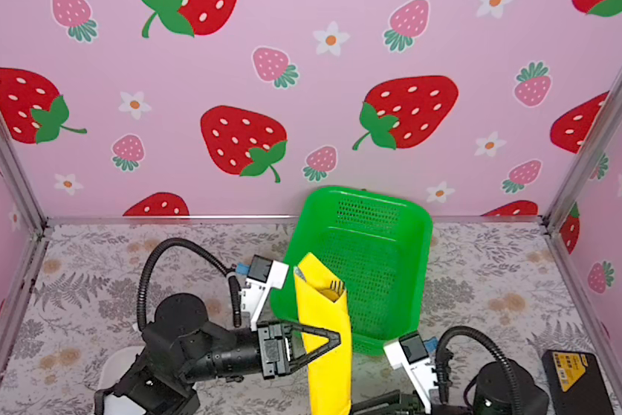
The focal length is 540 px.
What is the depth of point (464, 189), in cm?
122.5
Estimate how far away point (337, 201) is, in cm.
118.9
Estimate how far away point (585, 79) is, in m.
1.03
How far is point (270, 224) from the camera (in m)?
1.24
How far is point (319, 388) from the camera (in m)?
0.67
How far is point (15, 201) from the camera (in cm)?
119.3
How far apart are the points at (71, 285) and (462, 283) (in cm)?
81.8
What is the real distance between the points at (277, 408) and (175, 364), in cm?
40.3
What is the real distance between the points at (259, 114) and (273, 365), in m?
0.62
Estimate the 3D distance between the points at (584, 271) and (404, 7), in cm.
68.3
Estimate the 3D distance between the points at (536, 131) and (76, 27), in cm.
91.0
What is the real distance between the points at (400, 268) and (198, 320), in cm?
68.6
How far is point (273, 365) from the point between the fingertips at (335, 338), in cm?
9.9
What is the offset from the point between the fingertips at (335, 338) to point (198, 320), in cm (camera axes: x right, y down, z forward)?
-15.8, -3.1, -9.2
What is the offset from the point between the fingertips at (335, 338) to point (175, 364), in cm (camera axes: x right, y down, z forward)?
-18.5, 1.8, -8.2
